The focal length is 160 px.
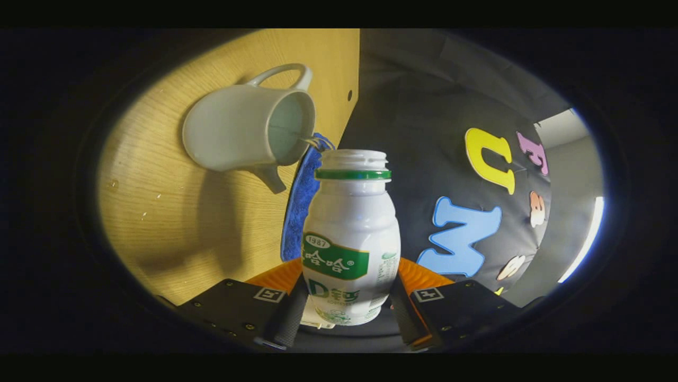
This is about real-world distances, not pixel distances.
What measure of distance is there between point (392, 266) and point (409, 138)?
56.2 centimetres

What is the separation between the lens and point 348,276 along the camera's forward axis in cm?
7.9

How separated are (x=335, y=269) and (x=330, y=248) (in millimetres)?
16

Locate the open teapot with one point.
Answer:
[244,132]

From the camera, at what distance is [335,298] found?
8.7cm

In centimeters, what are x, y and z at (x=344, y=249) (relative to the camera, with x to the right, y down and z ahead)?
(0.3, 2.6, 7.6)

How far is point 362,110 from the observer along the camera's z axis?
1.736 feet

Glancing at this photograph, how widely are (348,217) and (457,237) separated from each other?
611mm

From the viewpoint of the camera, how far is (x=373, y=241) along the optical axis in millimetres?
78

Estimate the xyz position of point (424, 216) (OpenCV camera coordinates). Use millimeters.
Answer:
(285, 47, 480)

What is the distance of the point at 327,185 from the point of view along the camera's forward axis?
8.3 centimetres

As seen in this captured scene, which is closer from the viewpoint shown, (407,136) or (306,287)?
(306,287)

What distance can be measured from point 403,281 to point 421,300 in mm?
30

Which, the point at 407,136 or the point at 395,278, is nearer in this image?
the point at 395,278

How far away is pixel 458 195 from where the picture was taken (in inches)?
18.60

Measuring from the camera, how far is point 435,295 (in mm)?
61

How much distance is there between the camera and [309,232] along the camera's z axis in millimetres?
85
